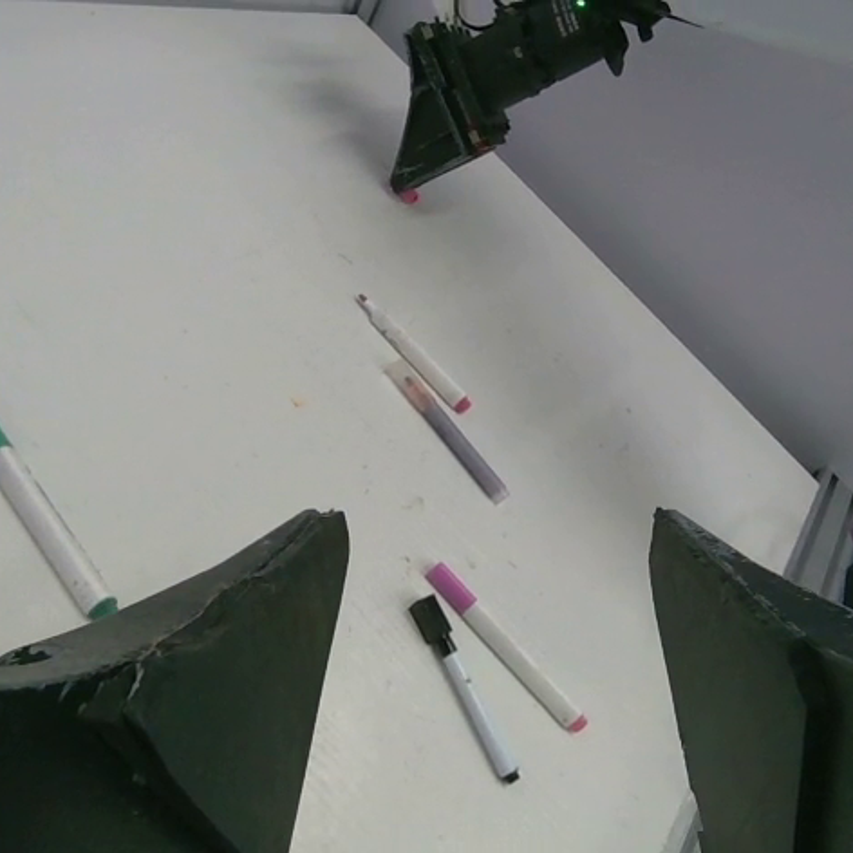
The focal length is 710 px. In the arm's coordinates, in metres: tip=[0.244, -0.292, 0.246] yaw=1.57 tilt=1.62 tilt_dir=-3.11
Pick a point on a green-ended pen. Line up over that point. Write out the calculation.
Green-ended pen: at (20, 488)
Going straight down, the gripper lands at: (226, 799)
Error right in the picture ~ -0.124 m
Error up in the picture ~ 0.107 m
Picture right, in the arm's axes = (cos(yaw), sin(yaw)) = (cos(1.57), sin(1.57)) = (0.001, 1.000)
Picture up, in the arm's axes = (-sin(yaw), cos(yaw)) = (-1.000, 0.001)
Move = error right * picture right + error up * picture up = -0.124 * (0.001, 1.000) + 0.107 * (-1.000, 0.001) = (-0.107, -0.124) m
New position = tip + move = (0.244, -0.292) + (-0.107, -0.124) = (0.137, -0.416) m
Distance to move = sqrt((-0.107)**2 + (-0.124)**2) = 0.164 m
Already lined up (within 0.02 m)? 0.164 >= 0.02, so no
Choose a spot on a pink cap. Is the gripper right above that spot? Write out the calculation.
Pink cap: at (443, 579)
Going straight down, the gripper lands at: (226, 799)
Error right in the picture ~ 0.086 m
Error up in the picture ~ 0.128 m
Picture right, in the arm's axes = (cos(yaw), sin(yaw)) = (cos(1.57), sin(1.57)) = (0.001, 1.000)
Picture up, in the arm's axes = (-sin(yaw), cos(yaw)) = (-1.000, 0.001)
Move = error right * picture right + error up * picture up = 0.086 * (0.001, 1.000) + 0.128 * (-1.000, 0.001) = (-0.128, 0.086) m
New position = tip + move = (0.244, -0.292) + (-0.128, 0.086) = (0.116, -0.206) m
Distance to move = sqrt((-0.128)**2 + 0.086**2) = 0.154 m
Lined up (within 0.02 m)? 0.154 >= 0.02, so no
